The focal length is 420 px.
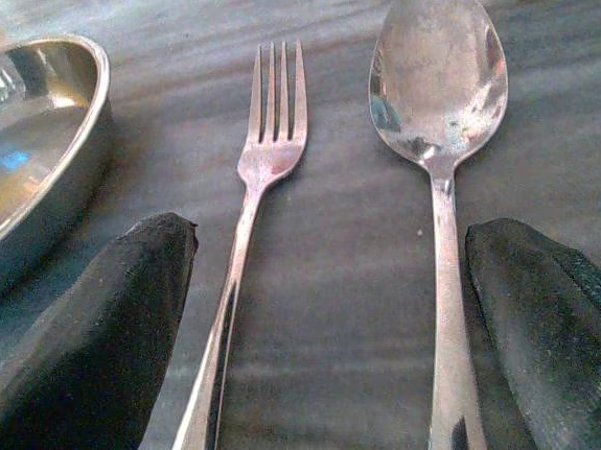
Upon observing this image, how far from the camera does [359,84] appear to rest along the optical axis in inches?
5.63

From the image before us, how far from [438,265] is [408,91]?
0.189 ft

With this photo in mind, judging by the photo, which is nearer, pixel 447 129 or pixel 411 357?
pixel 411 357

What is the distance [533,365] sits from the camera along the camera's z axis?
75mm

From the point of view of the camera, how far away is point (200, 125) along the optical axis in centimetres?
15.9

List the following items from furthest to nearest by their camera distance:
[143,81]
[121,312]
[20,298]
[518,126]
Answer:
[143,81] → [20,298] → [518,126] → [121,312]

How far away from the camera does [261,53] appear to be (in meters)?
0.172

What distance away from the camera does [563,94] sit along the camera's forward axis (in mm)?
116

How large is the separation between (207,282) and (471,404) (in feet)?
0.233

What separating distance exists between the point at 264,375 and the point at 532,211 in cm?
7.4

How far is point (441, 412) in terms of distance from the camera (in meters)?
0.084

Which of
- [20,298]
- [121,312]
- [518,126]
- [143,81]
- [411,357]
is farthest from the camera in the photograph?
[143,81]

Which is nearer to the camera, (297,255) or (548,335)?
(548,335)

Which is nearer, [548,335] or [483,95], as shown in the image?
[548,335]

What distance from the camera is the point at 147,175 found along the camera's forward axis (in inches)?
5.99

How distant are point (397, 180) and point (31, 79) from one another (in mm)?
178

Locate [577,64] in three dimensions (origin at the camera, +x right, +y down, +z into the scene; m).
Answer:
(0.078, -0.046, 0.120)

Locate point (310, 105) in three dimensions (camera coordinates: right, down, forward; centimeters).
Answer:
(0.3, -4.1, 14.5)

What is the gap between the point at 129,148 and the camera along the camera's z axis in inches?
6.50

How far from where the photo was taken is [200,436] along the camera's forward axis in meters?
0.095

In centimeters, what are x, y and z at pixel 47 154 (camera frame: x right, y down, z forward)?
(-10.8, -3.0, 17.6)

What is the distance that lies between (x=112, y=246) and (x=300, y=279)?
1.93 inches

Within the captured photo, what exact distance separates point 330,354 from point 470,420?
3.1cm
